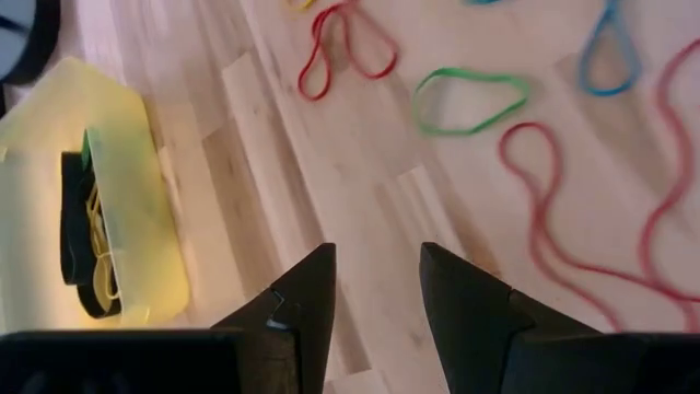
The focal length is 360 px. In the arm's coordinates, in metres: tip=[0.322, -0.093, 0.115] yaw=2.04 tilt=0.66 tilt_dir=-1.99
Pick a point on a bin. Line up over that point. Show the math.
Bin: at (138, 236)
Going straight down, the gripper lands at: (455, 256)
Offset right in the picture ≈ -0.245 m
Offset up in the picture ≈ 0.016 m
Picture right, in the arm's axes = (cos(yaw), sin(yaw)) = (cos(2.04), sin(2.04)) = (-0.452, 0.892)
Picture up, in the arm's axes = (-sin(yaw), cos(yaw)) = (-0.892, -0.452)
Move = offset right × picture right + offset up × picture up = -0.245 × (-0.452, 0.892) + 0.016 × (-0.892, -0.452) = (0.096, -0.226) m
Goal = tip + move = (0.322, -0.093) + (0.096, -0.226) = (0.418, -0.319) m
Distance to move = √(0.096² + (-0.226)²) = 0.246 m
Lined up before moving (within 0.02 m)? 0.246 ≥ 0.02, so no
